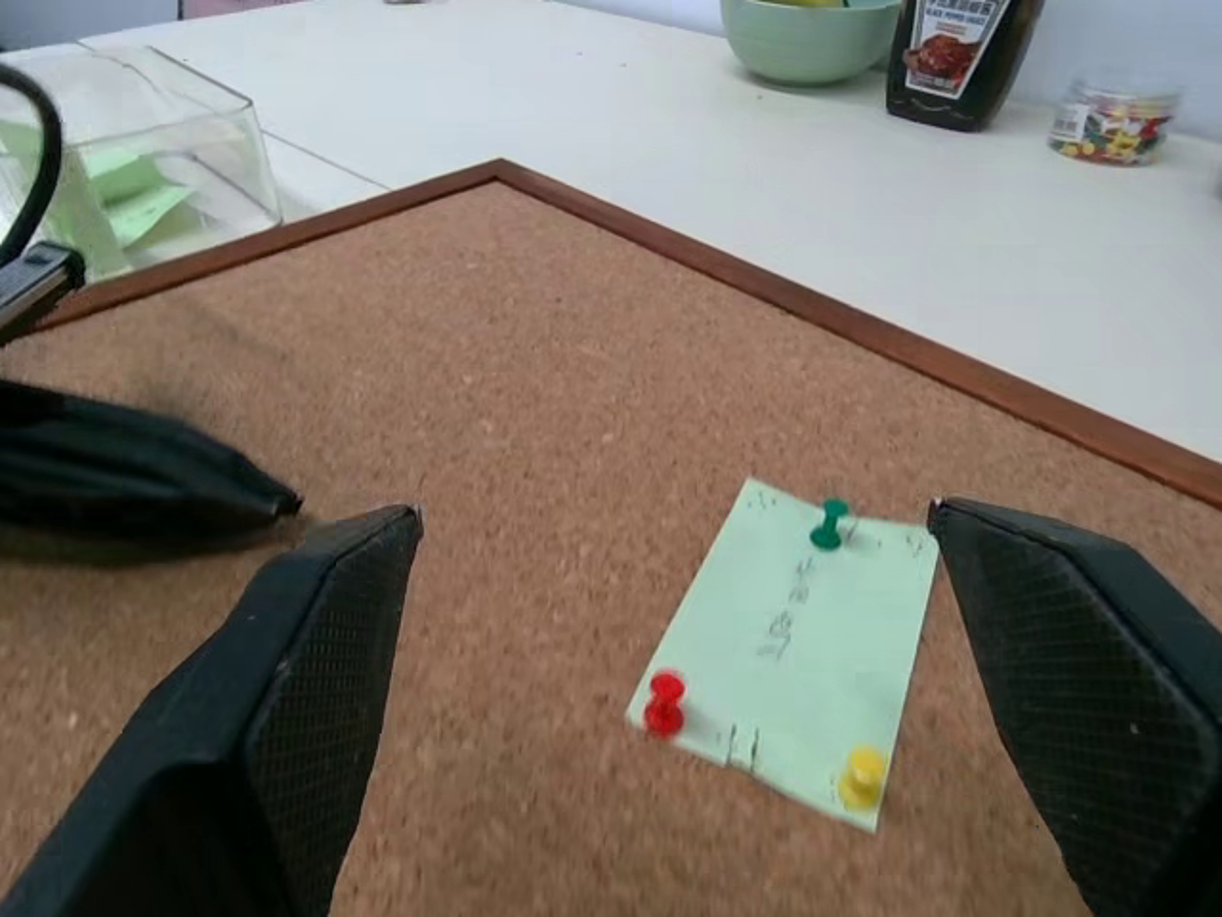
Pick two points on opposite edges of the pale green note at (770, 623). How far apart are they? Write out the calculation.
Real size ~ 5.0 cm
Edges: (691, 587), (906, 685)
Size in pixels = sqrt((906 - 691)**2 + (685 - 587)**2) = 236 px
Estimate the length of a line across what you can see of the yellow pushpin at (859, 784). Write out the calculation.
Real size ~ 1.2 cm
Edges: (854, 808), (869, 747)
Size in pixels = sqrt((869 - 854)**2 + (808 - 747)**2) = 63 px
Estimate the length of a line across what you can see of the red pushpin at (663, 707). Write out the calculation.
Real size ~ 1.3 cm
Edges: (662, 736), (666, 671)
Size in pixels = sqrt((666 - 662)**2 + (736 - 671)**2) = 65 px
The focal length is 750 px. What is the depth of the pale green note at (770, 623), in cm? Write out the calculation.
Depth = focal length * real size / size in pixels = 750 * 5.0 / 236 = 15.9 cm
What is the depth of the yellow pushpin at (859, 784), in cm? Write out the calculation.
Depth = focal length * real size / size in pixels = 750 * 1.2 / 63 = 14.3 cm
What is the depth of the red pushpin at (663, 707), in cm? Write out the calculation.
Depth = focal length * real size / size in pixels = 750 * 1.3 / 65 = 15.0 cm
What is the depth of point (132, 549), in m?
0.185
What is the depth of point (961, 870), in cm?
13.0
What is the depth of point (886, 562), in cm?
18.2
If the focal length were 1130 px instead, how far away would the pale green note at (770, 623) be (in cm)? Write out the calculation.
Depth = focal length * real size / size in pixels = 1130 * 5.0 / 236 = 23.9 cm
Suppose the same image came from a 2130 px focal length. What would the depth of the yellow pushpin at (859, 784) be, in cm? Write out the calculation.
Depth = focal length * real size / size in pixels = 2130 * 1.2 / 63 = 40.6 cm
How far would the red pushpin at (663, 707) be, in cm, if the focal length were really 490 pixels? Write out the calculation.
Depth = focal length * real size / size in pixels = 490 * 1.3 / 65 = 9.8 cm
